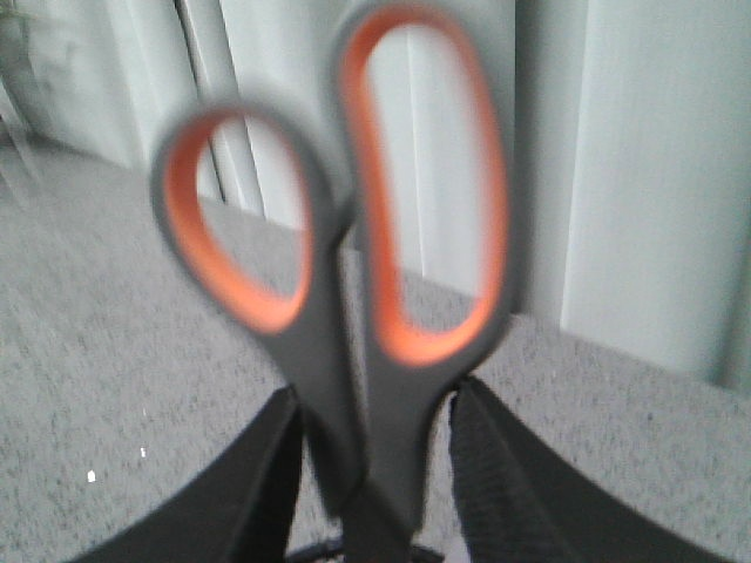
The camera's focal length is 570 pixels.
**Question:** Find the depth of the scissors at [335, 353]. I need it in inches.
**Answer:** About 4.2 in.

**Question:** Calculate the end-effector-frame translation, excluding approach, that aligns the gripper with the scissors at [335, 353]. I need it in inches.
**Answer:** 0.4 in left / 0.7 in up.

